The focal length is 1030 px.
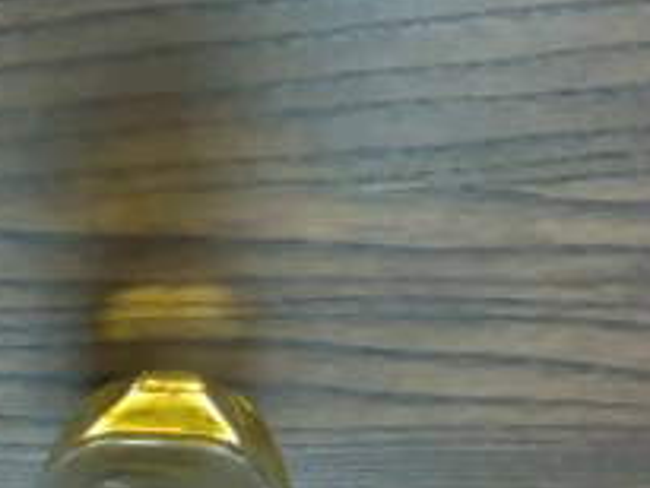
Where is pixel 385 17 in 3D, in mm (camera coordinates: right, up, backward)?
(11, 45, -207)

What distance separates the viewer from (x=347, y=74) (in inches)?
8.20

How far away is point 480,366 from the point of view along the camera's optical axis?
22.5cm

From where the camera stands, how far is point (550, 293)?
0.224 m

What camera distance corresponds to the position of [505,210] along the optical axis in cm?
21.9

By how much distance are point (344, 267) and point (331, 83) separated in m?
0.038

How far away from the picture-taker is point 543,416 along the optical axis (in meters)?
0.229

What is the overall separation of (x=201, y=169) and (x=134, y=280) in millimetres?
27

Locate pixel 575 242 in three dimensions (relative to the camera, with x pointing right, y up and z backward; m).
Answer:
(0.051, 0.000, -0.222)

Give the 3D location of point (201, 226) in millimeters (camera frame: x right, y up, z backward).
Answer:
(-26, 4, -211)

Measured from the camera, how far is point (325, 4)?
0.205m

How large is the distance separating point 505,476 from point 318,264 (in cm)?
6.3

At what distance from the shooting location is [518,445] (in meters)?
0.230

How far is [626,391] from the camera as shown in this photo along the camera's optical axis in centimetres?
23.1

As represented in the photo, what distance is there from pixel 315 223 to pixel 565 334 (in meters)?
0.059

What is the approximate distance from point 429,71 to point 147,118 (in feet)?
0.187

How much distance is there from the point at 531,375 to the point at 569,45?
0.069 meters

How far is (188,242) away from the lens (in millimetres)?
211
